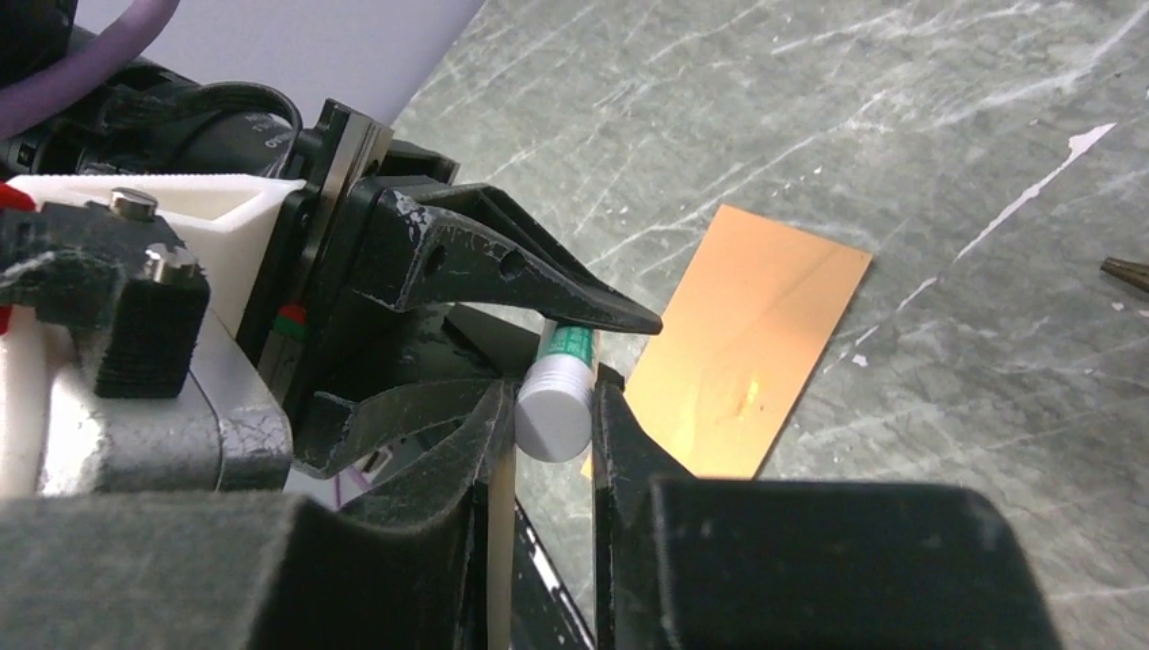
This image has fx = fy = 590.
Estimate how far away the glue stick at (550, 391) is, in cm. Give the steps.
Physical size ≈ 1.6 cm
Edges: (522, 388), (590, 396)
Size in pixels = √((590 - 522)² + (396 - 388)²) = 68 px
Distance = focal length · physical size / size in pixels = 590 · 1.6 / 68 = 13.9 cm
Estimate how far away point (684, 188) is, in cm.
43.5
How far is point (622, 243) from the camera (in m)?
0.456
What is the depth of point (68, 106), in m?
0.133
